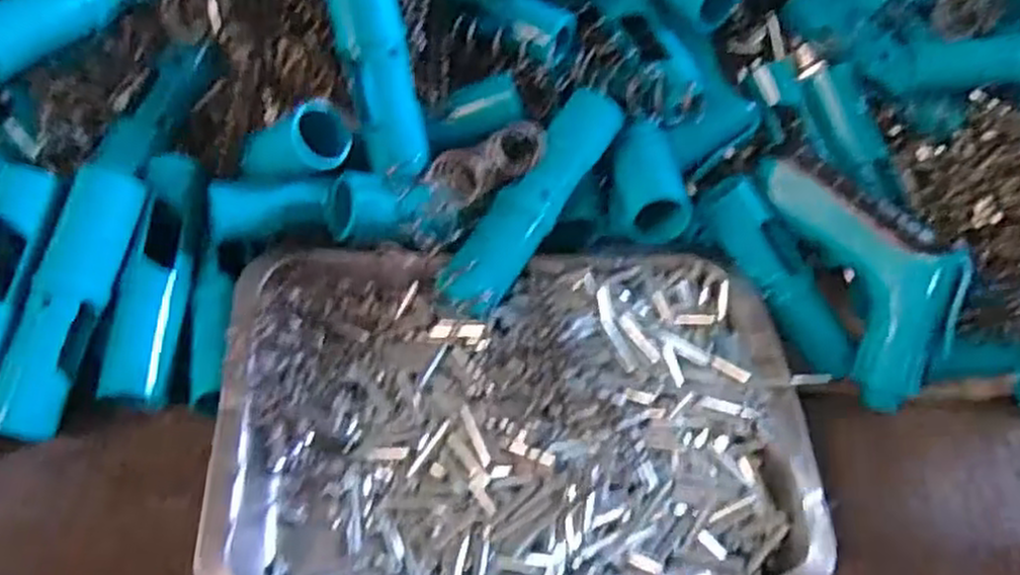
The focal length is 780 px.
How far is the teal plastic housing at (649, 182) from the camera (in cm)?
38.8
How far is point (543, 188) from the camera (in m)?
0.358
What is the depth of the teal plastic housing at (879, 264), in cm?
38.8
